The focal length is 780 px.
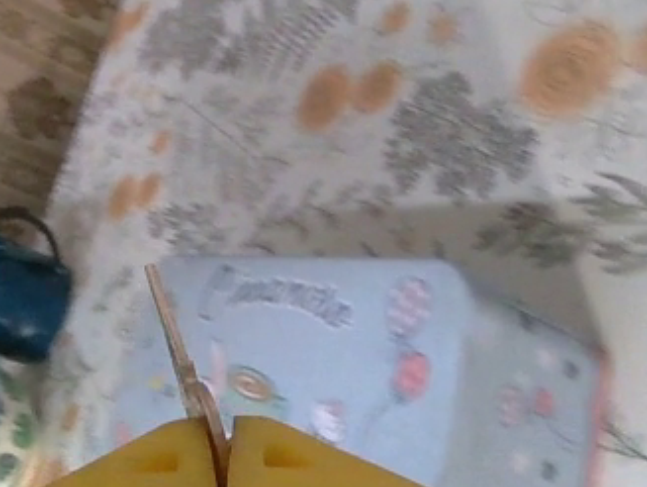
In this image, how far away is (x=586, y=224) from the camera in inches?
11.19

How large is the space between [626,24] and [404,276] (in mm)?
144

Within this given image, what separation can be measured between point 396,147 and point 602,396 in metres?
0.150

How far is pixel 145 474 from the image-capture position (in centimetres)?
7.8

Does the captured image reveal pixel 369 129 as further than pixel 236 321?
Yes

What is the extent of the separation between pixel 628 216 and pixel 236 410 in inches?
5.77

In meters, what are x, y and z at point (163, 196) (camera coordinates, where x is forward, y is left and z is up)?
(0.521, 0.110, 0.032)

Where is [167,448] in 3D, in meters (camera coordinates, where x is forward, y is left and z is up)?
(0.084, 0.017, -0.022)

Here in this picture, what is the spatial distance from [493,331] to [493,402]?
0.019 m

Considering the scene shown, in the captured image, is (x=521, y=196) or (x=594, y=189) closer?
(x=594, y=189)

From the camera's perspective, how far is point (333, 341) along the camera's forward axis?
0.800ft

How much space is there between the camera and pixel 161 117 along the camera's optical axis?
1.857 feet

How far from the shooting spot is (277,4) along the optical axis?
0.495 m

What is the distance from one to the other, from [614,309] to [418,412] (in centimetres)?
9.1

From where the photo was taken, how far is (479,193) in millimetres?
323

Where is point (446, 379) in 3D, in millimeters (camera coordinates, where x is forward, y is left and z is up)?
(210, -31, -34)

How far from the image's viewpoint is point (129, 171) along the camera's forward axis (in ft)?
1.892

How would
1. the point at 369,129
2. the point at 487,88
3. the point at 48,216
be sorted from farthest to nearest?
the point at 48,216 > the point at 369,129 > the point at 487,88

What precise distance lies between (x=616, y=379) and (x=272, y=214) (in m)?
0.208

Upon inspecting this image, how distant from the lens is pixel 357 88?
0.405m

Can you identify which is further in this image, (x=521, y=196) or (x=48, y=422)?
(x=48, y=422)

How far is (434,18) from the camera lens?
0.378 meters

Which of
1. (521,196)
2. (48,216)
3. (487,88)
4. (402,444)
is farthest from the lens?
(48,216)
